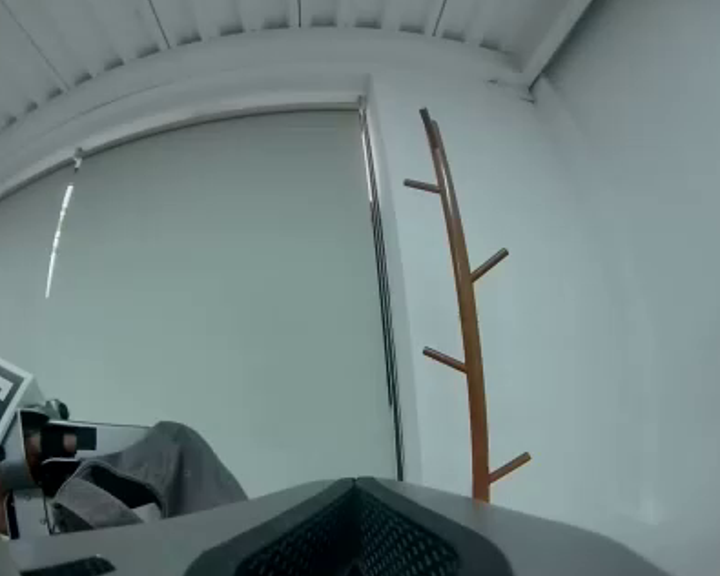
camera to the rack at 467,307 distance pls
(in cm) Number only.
48.0
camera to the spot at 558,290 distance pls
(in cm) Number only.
93.9
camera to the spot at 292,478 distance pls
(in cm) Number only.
89.2
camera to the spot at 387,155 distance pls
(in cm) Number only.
102.7
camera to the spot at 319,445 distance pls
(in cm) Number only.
93.5
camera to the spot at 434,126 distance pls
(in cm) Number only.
55.2
